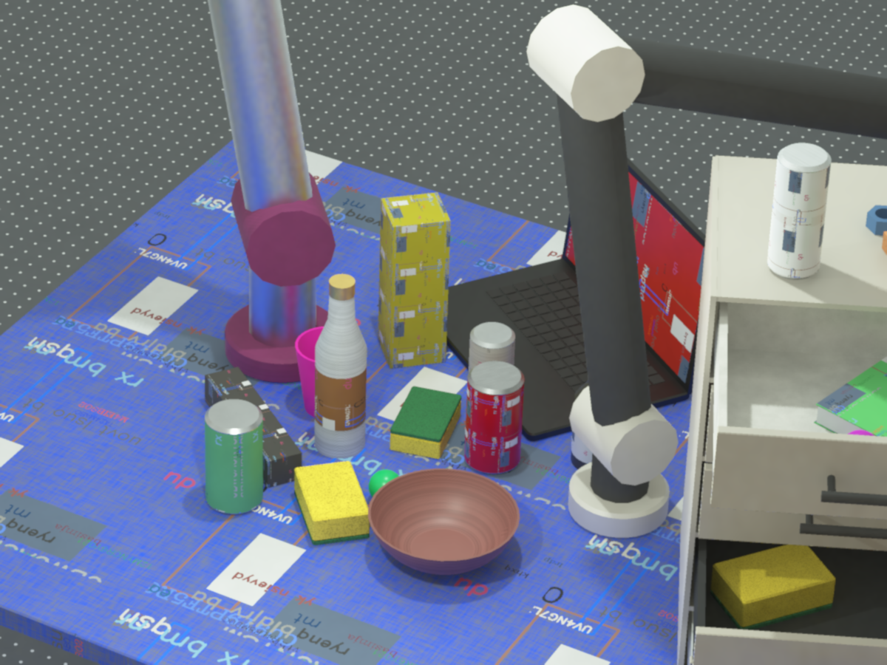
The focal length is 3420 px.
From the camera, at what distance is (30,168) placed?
19.413 ft

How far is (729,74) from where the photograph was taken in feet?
11.995

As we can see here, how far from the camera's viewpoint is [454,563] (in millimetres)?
3793

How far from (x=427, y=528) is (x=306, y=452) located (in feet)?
0.674

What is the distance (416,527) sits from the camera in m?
3.913

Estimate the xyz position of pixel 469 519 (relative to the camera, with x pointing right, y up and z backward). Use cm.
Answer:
(3.0, -21.4, -391.9)

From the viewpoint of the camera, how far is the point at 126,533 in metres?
3.898

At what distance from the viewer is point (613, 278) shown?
3.719 metres

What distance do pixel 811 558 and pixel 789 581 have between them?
4.8cm

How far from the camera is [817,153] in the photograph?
11.156ft

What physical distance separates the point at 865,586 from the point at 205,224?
45.24 inches

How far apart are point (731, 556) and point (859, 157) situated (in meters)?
2.410

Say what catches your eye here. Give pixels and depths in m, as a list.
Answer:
- can [494, 417]: 3.959 m
- bottle [341, 376]: 3.961 m

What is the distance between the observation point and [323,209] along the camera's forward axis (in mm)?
4075

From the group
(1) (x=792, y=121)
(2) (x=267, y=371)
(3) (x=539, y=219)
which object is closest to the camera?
(1) (x=792, y=121)

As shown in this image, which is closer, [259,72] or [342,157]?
[259,72]

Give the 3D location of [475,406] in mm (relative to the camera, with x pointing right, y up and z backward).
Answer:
(37, -86, -3961)

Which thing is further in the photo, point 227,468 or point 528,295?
point 528,295
